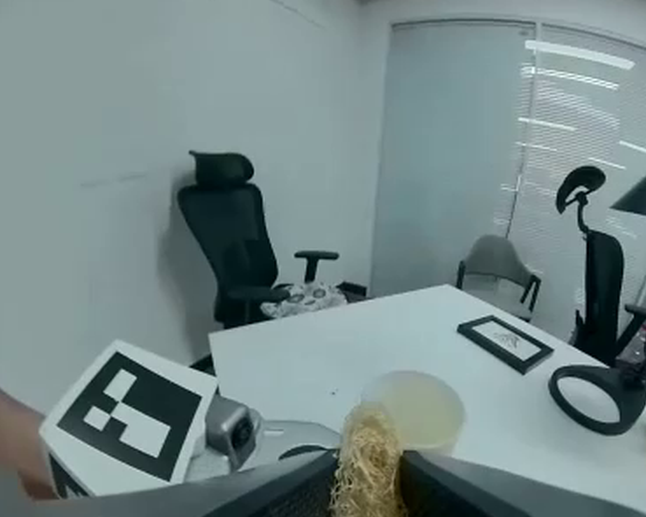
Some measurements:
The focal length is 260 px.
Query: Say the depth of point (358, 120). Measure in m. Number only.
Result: 1.971
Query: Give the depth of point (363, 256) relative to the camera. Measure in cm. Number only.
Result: 233.1
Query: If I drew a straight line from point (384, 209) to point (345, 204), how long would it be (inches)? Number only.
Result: 14.6
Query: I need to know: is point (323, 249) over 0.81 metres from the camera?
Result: Yes
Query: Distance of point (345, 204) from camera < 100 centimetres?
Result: No
